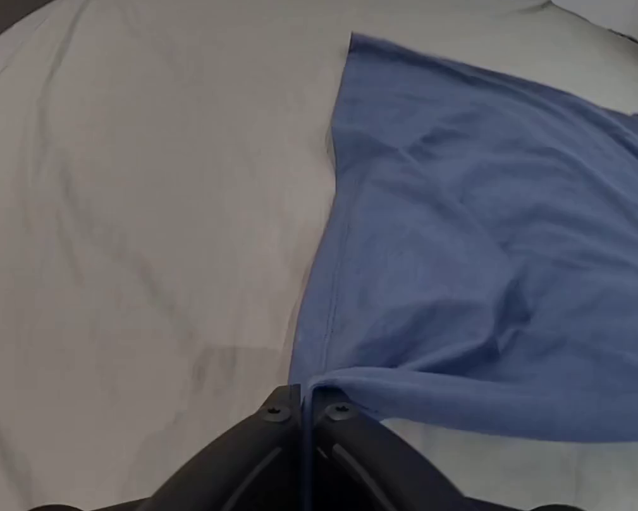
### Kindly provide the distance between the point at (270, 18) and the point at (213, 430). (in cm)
55.1 cm

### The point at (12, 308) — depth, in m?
0.195 m

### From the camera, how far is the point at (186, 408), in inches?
7.2 in

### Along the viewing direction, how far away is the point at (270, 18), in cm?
47.5 cm

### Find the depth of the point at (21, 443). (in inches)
5.9 in

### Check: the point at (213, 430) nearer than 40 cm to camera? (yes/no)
yes

